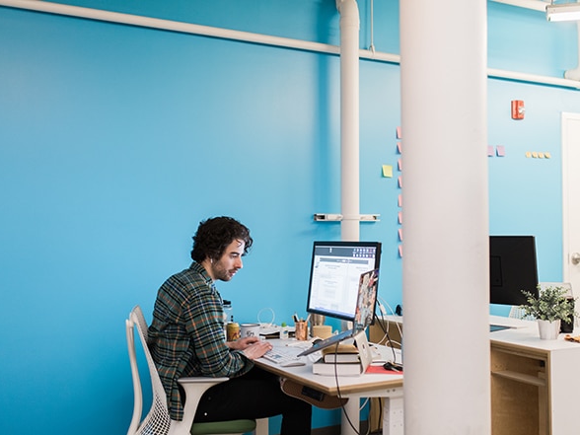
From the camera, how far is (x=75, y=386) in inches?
132

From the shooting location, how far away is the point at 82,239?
340 centimetres

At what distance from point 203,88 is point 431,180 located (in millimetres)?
2278

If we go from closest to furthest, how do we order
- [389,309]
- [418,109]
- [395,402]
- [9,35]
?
[418,109]
[395,402]
[9,35]
[389,309]

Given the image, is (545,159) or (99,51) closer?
(99,51)

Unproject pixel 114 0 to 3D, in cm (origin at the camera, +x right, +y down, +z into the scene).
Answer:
(-96, -119, 352)

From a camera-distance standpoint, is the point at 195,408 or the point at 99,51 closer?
the point at 195,408

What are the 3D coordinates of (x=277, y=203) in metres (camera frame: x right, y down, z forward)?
(-0.07, -0.08, 3.89)

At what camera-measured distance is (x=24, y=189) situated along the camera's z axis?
3.30 metres

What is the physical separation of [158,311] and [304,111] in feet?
5.95

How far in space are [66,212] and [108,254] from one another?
12.2 inches

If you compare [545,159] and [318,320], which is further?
[545,159]

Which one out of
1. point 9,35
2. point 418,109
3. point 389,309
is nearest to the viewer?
point 418,109

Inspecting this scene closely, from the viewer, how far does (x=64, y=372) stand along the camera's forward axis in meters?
3.33

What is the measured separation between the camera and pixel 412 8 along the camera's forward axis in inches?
69.7

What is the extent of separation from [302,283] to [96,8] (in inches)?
77.3

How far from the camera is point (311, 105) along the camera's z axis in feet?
13.1

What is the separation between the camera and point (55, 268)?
3.34 m

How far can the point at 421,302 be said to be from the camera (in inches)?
68.1

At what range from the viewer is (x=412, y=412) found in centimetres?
174

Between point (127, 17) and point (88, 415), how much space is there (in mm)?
2143

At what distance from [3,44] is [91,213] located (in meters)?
0.96

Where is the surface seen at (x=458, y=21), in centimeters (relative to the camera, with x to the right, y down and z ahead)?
(45, -53, 171)
